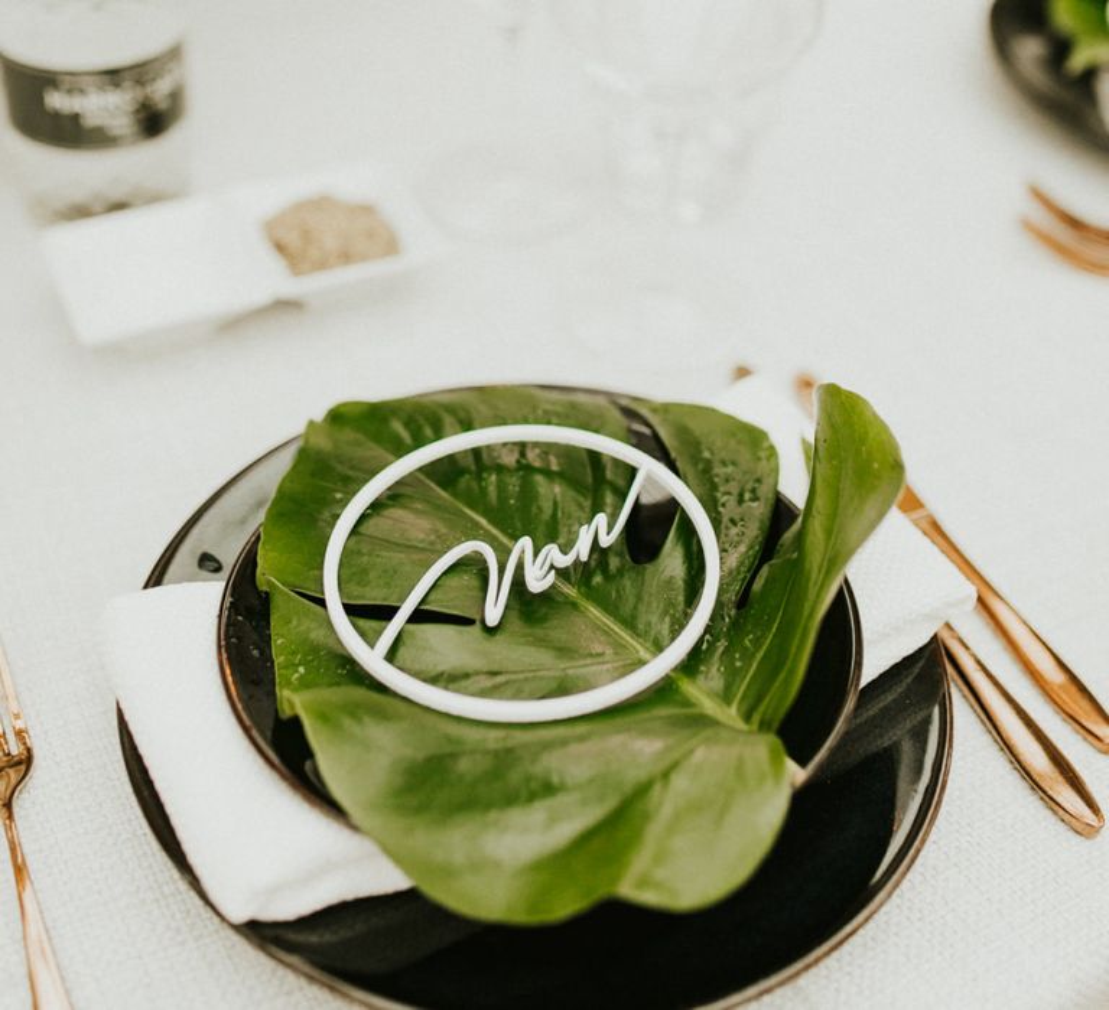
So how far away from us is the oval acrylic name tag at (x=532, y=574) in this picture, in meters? About 0.58 meters.
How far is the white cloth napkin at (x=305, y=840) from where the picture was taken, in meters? It's roughly 0.52 meters from the lens.
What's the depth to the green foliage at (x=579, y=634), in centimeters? About 57 centimeters from the camera.
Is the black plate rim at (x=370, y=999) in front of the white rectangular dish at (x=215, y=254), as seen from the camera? yep
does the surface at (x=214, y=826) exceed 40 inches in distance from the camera nope
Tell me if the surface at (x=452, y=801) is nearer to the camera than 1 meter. yep
